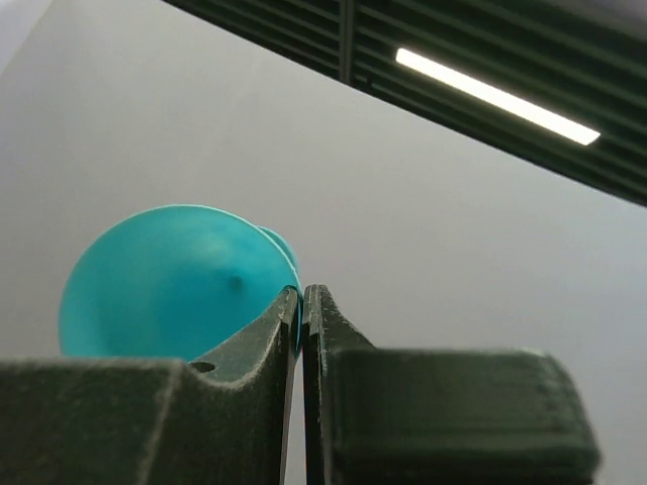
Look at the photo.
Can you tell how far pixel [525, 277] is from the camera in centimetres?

Its depth is about 61.8 centimeters.

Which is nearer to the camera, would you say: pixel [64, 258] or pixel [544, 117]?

The closer one is pixel [64, 258].

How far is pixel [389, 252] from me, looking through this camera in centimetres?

I'd estimate 63.7 centimeters.

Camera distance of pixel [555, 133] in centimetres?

227.5 centimeters.

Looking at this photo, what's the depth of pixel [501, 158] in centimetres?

65.5 centimeters from the camera.

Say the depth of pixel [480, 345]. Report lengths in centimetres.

60.2 centimeters or so.

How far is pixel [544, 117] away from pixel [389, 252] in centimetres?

Looks like 202.6 centimeters.

